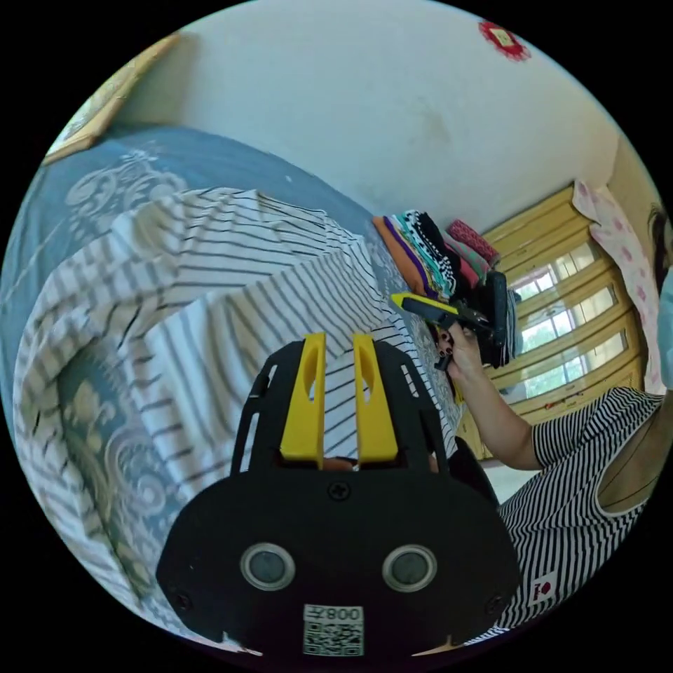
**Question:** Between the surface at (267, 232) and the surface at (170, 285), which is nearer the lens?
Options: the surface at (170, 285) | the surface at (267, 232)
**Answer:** the surface at (170, 285)

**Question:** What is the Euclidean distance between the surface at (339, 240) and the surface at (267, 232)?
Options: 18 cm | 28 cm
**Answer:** 28 cm

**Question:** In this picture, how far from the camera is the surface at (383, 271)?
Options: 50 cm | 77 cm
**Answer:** 77 cm

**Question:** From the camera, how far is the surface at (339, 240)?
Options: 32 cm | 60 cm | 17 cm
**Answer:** 60 cm

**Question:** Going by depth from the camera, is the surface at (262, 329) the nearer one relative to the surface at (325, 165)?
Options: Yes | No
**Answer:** Yes

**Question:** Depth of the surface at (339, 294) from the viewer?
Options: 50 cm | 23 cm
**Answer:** 50 cm

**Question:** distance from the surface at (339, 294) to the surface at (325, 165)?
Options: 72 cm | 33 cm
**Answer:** 72 cm

